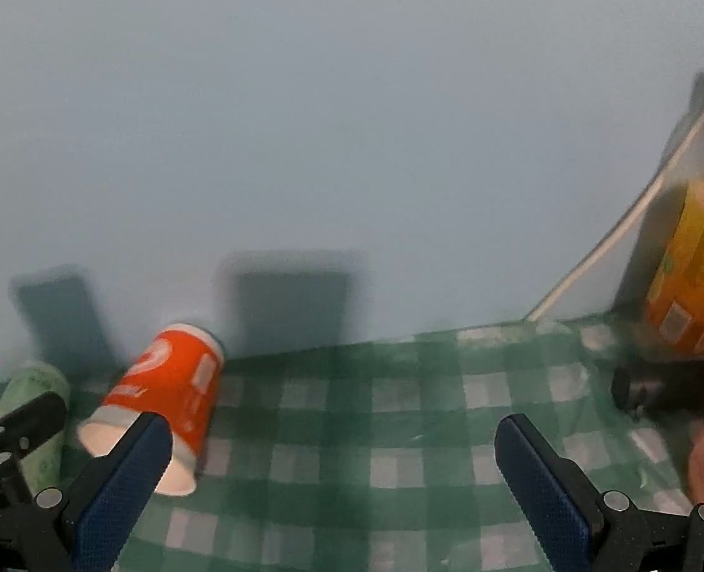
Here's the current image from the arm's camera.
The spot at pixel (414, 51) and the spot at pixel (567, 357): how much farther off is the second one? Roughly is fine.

0.10 m

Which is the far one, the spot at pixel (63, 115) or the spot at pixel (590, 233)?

the spot at pixel (590, 233)

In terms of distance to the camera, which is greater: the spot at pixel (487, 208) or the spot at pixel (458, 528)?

the spot at pixel (487, 208)

